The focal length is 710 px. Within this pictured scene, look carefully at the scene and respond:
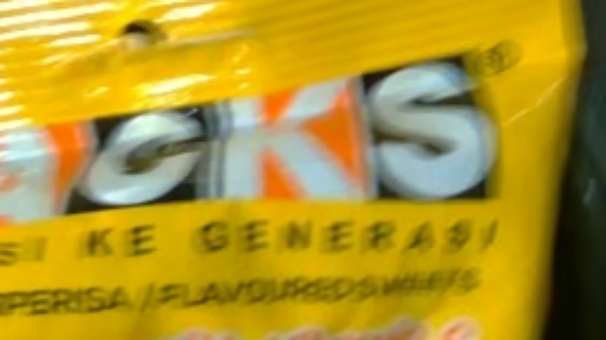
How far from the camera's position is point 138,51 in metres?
0.090

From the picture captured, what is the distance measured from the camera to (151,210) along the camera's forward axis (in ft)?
0.287

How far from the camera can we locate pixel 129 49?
0.294ft

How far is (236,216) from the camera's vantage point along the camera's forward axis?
0.088 m

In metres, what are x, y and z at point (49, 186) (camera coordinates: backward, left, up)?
(-0.088, 0.032, -0.002)

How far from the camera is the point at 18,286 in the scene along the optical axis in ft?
0.280

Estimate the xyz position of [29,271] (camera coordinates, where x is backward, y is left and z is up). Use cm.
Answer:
(-8.5, 3.4, -1.3)

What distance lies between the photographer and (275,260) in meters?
0.089

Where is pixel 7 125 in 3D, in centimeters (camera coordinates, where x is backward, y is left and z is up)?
(-9.0, 3.8, 0.6)

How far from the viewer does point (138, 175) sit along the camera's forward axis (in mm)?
89

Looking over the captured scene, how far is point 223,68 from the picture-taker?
0.091 meters

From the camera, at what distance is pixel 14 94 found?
3.51 inches
